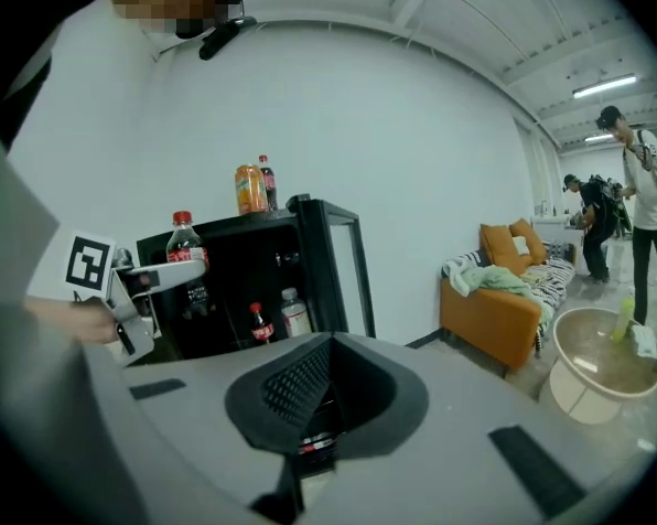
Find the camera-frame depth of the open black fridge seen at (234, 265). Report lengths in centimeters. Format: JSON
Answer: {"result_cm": 55.6}
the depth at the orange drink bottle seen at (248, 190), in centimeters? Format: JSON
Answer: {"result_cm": 31.3}
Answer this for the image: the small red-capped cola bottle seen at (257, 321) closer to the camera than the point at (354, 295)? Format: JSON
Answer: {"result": true}
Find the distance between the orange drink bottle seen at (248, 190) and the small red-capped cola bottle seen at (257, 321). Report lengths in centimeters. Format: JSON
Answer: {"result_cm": 33.4}
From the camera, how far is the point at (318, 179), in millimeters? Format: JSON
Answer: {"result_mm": 829}
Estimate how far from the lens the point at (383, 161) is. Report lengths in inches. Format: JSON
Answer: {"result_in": 34.5}
